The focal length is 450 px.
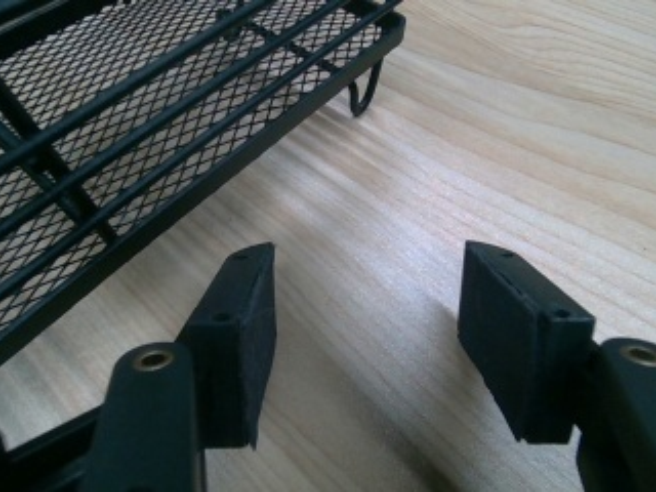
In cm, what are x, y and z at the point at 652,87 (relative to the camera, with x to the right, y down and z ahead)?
(11.4, -5.6, 15.4)

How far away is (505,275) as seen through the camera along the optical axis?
0.077 meters

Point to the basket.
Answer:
(105,134)

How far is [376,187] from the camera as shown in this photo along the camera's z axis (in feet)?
0.435

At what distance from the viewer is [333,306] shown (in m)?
0.113

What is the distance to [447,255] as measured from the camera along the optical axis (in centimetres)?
12.0

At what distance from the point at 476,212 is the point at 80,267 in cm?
10.0

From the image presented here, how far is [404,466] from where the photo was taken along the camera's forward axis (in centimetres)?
9.4

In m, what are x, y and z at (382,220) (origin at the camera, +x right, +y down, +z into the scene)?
(0.015, -0.007, 0.127)

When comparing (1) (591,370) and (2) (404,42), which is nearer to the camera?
(1) (591,370)

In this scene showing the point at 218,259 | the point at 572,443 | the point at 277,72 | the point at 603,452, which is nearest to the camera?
the point at 603,452

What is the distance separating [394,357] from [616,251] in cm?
6.9

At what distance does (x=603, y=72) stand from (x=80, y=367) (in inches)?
7.48

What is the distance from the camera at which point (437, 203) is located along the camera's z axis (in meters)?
0.129

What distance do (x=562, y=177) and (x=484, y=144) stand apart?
25 millimetres

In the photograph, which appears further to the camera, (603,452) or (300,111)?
(300,111)

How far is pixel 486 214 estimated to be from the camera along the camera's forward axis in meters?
0.127

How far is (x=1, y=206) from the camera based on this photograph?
0.425 ft
